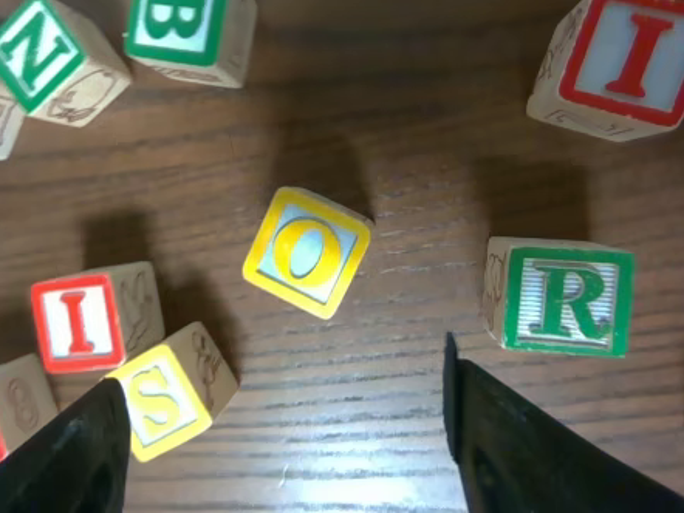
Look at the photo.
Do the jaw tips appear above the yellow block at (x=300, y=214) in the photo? no
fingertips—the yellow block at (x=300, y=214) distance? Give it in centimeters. 6.2
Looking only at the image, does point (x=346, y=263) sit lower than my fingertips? no
